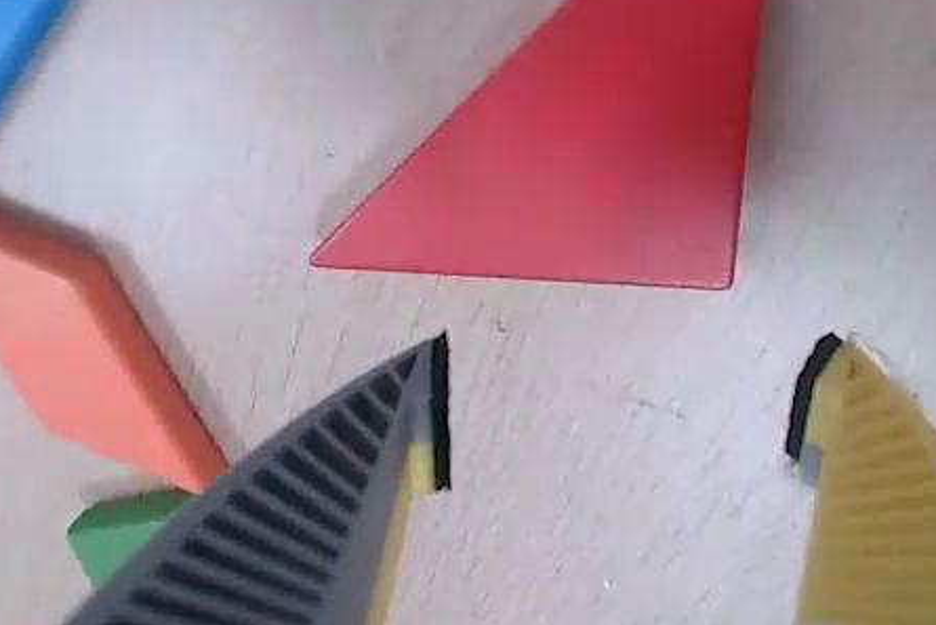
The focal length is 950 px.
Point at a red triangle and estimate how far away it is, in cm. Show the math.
Location: (592, 165)
Opposite edges: (541, 28), (737, 228)
Apparent span = √((737 − 541)² + (228 − 28)²) = 280 px
Real span ≈ 4.2 cm
Distance from the camera = focal length × real span ÷ apparent span = 950 × 4.2 ÷ 280 = 14.2 cm
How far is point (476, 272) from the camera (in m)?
0.16
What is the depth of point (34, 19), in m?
0.15
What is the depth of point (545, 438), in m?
0.17
